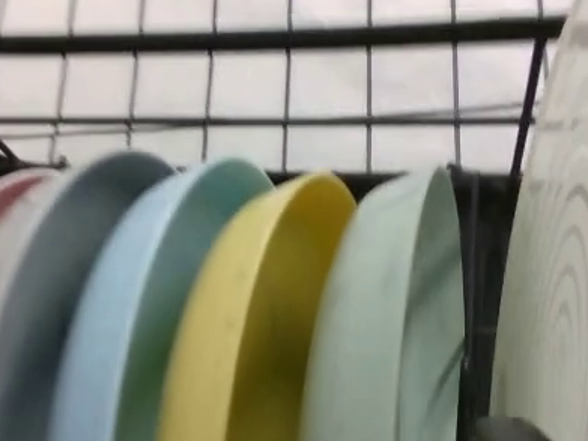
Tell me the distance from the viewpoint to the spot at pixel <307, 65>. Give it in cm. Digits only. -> 47.9
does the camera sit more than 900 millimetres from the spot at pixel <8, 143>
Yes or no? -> no
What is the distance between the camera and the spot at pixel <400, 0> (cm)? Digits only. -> 49.5
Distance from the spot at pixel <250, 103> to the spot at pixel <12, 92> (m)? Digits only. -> 0.136
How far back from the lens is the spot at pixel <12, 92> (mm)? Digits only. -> 503
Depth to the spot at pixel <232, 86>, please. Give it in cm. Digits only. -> 48.1
